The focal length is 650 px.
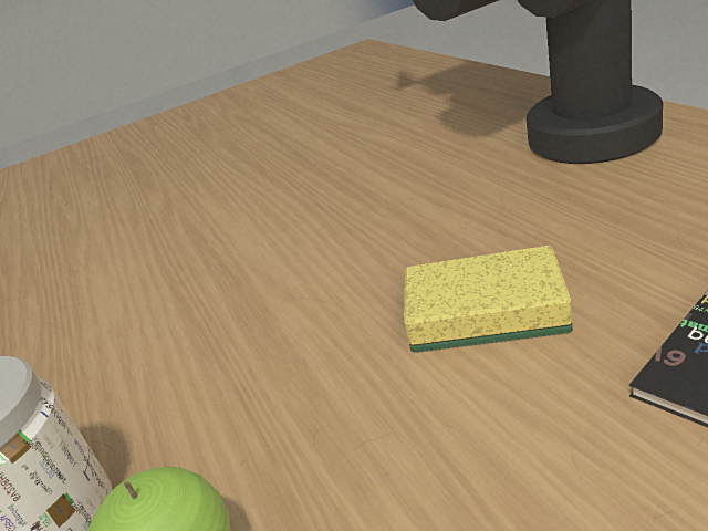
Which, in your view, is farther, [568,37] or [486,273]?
[568,37]

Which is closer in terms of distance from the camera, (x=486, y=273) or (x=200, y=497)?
(x=200, y=497)

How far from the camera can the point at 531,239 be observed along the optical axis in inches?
20.80

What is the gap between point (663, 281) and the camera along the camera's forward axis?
44.6 cm

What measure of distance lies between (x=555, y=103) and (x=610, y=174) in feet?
0.315

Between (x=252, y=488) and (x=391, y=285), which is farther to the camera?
(x=391, y=285)

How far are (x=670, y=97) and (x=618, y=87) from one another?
82.95 inches

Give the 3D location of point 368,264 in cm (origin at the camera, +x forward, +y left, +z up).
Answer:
(55.3, -1.3, 0.0)

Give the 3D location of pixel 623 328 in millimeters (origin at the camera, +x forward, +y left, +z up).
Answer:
(416, -173, -40)

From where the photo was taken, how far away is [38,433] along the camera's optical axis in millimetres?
330

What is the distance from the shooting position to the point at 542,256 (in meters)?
0.456

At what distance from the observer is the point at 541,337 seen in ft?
1.396

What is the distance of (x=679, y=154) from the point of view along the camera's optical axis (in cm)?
59.2

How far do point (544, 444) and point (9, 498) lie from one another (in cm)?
27.7

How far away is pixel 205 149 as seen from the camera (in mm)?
920

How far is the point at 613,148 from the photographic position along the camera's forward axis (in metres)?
0.601

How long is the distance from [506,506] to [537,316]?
133 millimetres

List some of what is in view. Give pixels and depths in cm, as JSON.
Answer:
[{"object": "sponge", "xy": [486, 300], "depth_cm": 42.8}]
